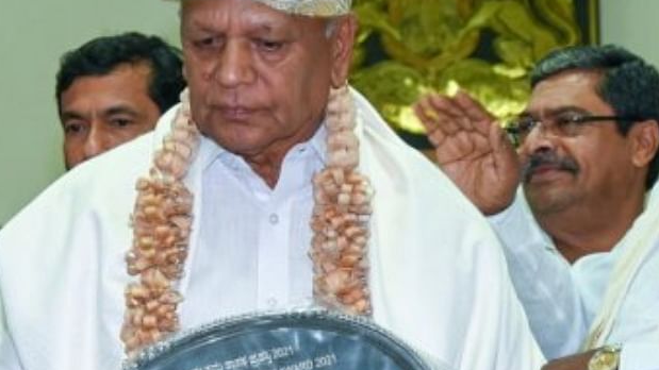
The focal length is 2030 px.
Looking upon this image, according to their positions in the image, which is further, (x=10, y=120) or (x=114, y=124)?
(x=10, y=120)

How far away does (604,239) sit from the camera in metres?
5.55

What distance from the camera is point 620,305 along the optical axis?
12.5ft

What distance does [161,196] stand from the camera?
11.0ft

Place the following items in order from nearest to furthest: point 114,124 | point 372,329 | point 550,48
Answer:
1. point 372,329
2. point 114,124
3. point 550,48

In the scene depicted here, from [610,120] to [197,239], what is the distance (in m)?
2.41

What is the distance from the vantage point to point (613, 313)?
3.80 meters

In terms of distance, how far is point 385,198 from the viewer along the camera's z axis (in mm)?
3401

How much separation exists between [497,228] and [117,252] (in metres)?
0.80

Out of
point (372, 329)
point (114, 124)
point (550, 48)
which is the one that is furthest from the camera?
point (550, 48)

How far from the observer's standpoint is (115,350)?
10.8 ft

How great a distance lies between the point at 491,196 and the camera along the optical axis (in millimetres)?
3782

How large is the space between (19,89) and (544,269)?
6.05 meters

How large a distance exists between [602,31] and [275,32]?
241 inches

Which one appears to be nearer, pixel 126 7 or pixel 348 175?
pixel 348 175

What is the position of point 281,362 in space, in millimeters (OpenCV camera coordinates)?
(-70, 260, 2973)

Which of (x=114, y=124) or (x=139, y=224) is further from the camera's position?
(x=114, y=124)

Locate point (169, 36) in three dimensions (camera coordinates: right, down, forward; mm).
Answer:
(-743, -692, 9448)

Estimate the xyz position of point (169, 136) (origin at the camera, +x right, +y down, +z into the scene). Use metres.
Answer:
(-0.27, -0.08, 3.44)

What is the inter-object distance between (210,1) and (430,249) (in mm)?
541

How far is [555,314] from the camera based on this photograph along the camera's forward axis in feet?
13.0

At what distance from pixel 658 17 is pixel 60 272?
20.6ft

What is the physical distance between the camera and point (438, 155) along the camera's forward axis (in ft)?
12.6
